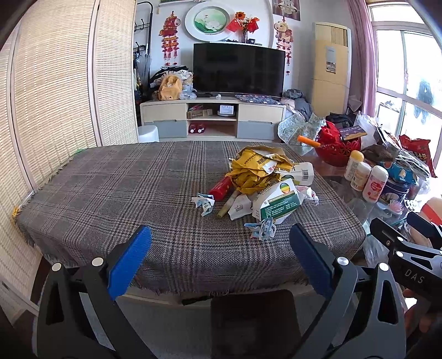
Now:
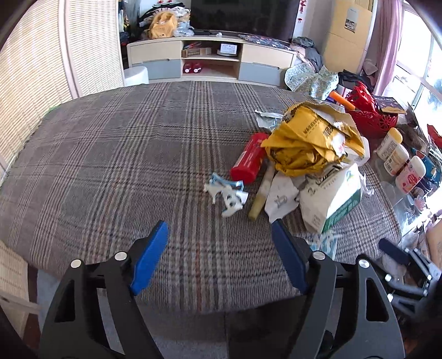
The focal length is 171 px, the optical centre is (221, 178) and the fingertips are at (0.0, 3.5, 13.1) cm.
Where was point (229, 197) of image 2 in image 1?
[204, 204]
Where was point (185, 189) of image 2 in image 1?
[182, 203]
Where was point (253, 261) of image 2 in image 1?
[217, 239]
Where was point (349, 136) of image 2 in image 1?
[279, 161]
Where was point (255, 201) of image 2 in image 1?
[222, 208]
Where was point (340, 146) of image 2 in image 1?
[270, 167]
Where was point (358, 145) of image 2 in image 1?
[287, 165]
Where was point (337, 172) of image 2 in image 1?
[273, 185]
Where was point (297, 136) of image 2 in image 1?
[240, 166]
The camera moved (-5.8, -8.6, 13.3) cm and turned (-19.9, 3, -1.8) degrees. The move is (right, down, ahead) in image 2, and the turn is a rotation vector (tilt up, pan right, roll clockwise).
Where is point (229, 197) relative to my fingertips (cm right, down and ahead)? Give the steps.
Match in image 1: (204, 204)
Lens distortion: small
Corrected for the turn = (204, 204) rotated by (19.9, -3, 1.8) degrees = (195, 143)
Parallax in y = 143 − 197 = -54 px
Pixels from centre = 143 − 178 = -35 px
Depth = (focal length × move down − pixels from centre × move ahead) / parallax = (171 × (-8.6) − (-35) × 13.3) / (-54) = (-1470.6 − (-465.5)) / (-54) = -1005.1 / (-54) = 18.6 cm
Right of the camera = (x − centre x) × depth / focal length = (229 − 221) × 18.6 / 171 = 0.9 cm
Down from the camera = (y − centre y) × depth / focal length = (197 − 178) × 18.6 / 171 = 2.1 cm
From the fingertips = (right, down, depth) − fingertips = (0.9, 2.1, 18.6) − (0.0, 3.5, 13.1) = (0.9, -1.4, 5.5) cm
Between the fingers? no
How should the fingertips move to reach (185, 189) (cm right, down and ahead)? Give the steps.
Match in image 1: (182, 203)
Lens distortion: small
Corrected for the turn = (182, 203) rotated by (19.9, -3, 1.8) degrees = (172, 141)
Parallax in y = 141 − 189 = -48 px
Pixels from centre = 141 − 178 = -37 px
Depth = (focal length × move down − pixels from centre × move ahead) / parallax = (171 × (-8.6) − (-37) × 13.3) / (-48) = (-1470.6 − (-492.1)) / (-48) = -978.5 / (-48) = 20.4 cm
Right of the camera = (x − centre x) × depth / focal length = (185 − 221) × 20.4 / 171 = -4.3 cm
Down from the camera = (y − centre y) × depth / focal length = (189 − 178) × 20.4 / 171 = 1.3 cm
From the fingertips = (right, down, depth) − fingertips = (-4.3, 1.3, 20.4) − (0.0, 3.5, 13.1) = (-4.3, -2.2, 7.3) cm
Between the fingers? no
